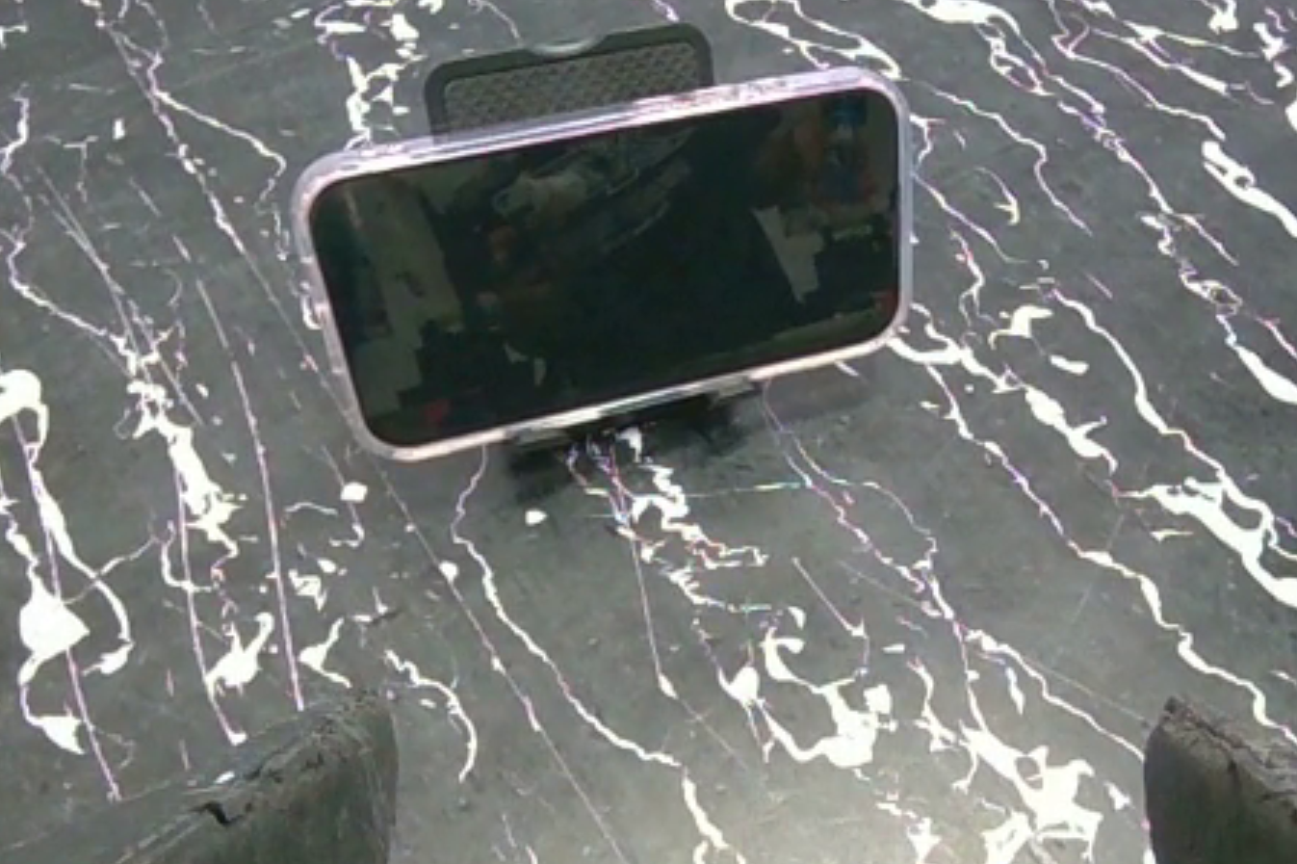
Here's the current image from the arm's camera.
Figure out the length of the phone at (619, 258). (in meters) I make the phone at (619, 258) about 0.15 m.
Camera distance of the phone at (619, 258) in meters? 0.31 m from the camera.
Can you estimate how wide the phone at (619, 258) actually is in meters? It's about 0.08 m across.
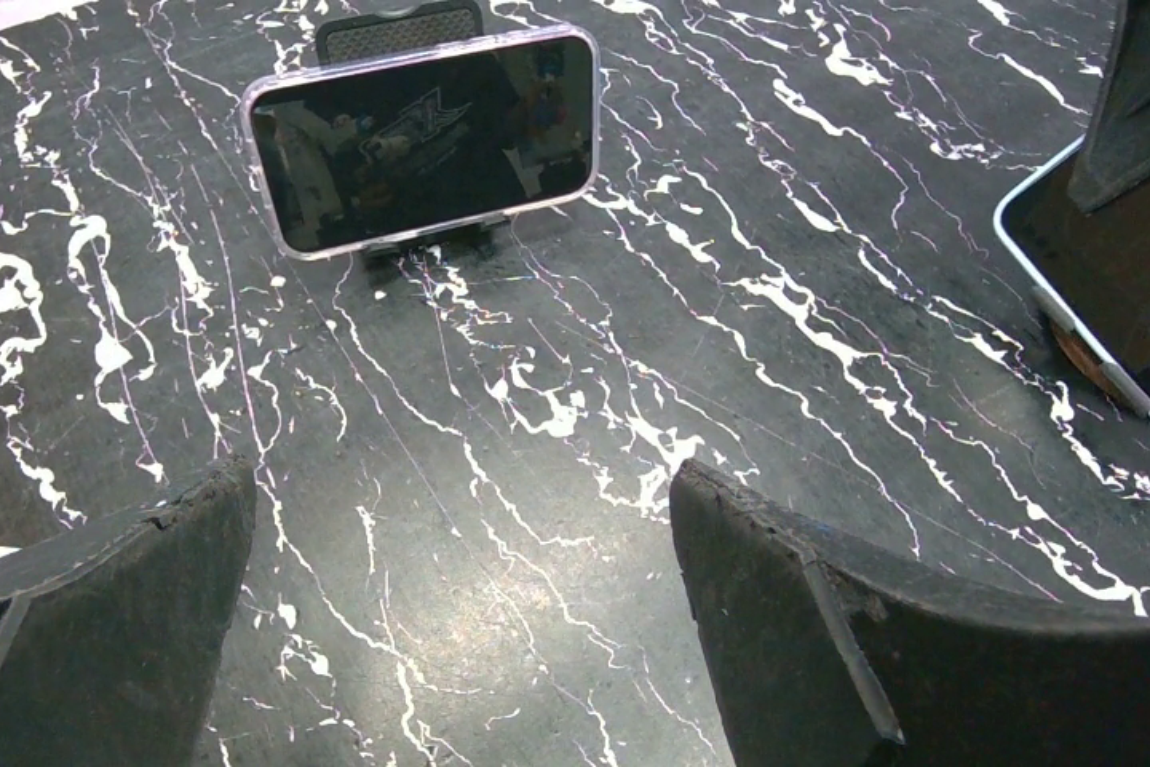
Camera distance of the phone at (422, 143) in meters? 0.29 m from the camera.
